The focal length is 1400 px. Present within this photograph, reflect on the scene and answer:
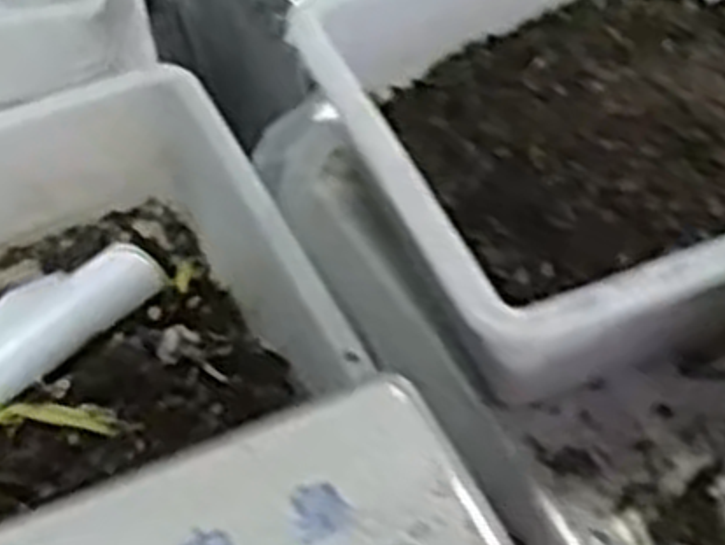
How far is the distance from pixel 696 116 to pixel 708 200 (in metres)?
0.053

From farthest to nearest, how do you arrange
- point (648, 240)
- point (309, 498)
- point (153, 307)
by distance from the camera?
1. point (153, 307)
2. point (648, 240)
3. point (309, 498)

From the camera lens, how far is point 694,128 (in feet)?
2.449

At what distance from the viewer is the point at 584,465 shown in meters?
0.735

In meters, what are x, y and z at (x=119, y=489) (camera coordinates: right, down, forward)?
(-0.102, 0.091, 0.589)

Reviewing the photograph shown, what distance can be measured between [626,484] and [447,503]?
163mm

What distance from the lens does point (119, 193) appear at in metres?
1.013

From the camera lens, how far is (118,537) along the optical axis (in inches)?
22.66

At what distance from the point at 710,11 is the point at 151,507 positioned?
0.510m

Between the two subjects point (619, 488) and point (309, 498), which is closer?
point (309, 498)

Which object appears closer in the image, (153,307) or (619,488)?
(619,488)

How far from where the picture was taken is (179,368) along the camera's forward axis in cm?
90.2

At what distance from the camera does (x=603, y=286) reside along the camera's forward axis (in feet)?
2.193

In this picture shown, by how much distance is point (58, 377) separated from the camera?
89.9cm

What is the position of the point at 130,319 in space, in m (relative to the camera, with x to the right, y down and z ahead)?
(-0.156, 0.032, 0.936)

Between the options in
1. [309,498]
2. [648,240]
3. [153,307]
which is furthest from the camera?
[153,307]

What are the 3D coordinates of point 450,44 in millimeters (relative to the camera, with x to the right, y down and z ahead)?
(55, -143, 877)

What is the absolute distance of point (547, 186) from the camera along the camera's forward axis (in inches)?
29.39

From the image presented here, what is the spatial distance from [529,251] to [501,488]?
12.5 centimetres

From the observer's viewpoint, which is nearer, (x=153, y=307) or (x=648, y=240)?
(x=648, y=240)

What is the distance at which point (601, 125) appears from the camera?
2.480 ft

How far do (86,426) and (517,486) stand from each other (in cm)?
29.1

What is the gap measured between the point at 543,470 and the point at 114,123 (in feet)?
1.397
